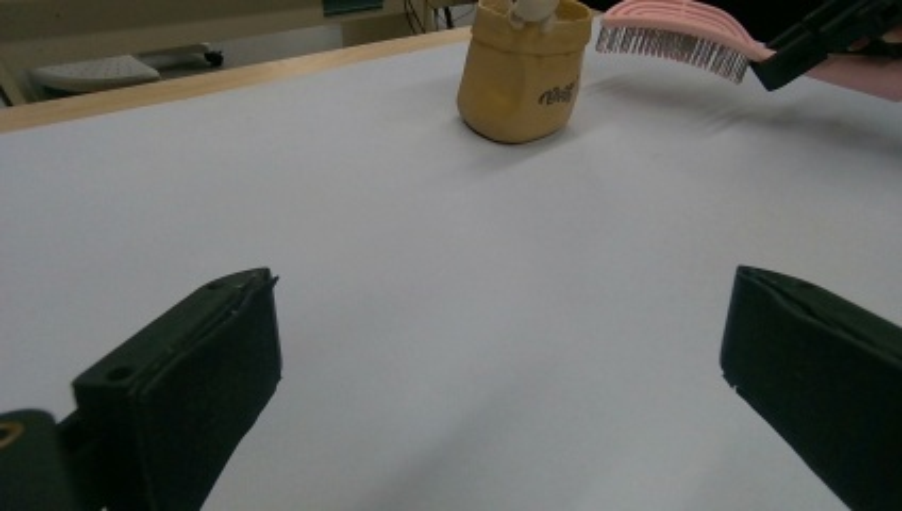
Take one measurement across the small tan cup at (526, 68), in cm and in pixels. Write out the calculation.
Physical size ≈ 7.4 cm
Edge pixels: (466, 55), (576, 80)
Apparent size = √((576 − 466)² + (80 − 55)²) = 113 px
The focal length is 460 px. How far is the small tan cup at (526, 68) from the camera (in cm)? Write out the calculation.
Depth = focal length × physical size / apparent size = 460 × 7.4 / 113 = 30.1 cm
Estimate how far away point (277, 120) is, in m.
0.32
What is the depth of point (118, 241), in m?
0.22
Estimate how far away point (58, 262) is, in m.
0.21
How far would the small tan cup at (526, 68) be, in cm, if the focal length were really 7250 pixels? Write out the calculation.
Depth = focal length × physical size / apparent size = 7250 × 7.4 / 113 = 474.8 cm
